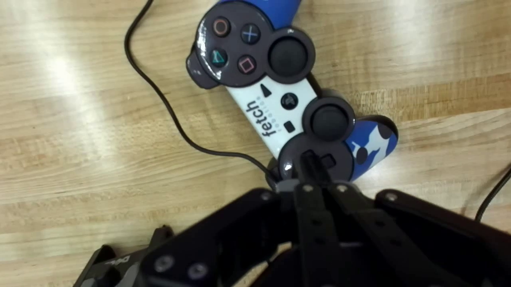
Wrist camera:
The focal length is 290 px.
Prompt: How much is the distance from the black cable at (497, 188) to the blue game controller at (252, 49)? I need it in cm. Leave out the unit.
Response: 21.8

